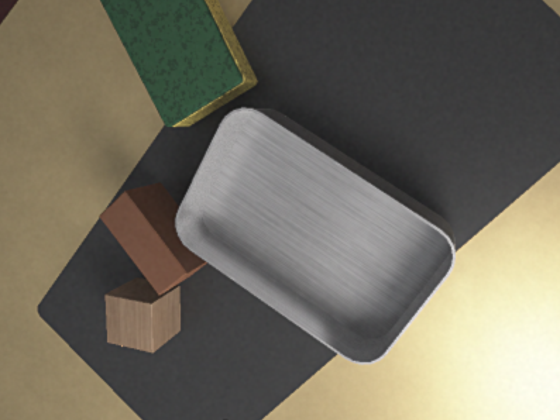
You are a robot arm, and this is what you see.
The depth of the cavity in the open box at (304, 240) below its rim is 40 mm.
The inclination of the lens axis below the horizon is 68°.
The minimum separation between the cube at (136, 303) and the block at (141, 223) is 15 mm.
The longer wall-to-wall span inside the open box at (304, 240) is 185 mm.
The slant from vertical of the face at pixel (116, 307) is 90°.
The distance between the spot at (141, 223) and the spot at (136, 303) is 72 mm.
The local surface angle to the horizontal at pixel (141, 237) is 0°.
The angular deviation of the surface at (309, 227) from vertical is 90°.
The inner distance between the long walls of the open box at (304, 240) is 116 mm.
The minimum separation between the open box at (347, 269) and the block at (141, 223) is 8 mm.
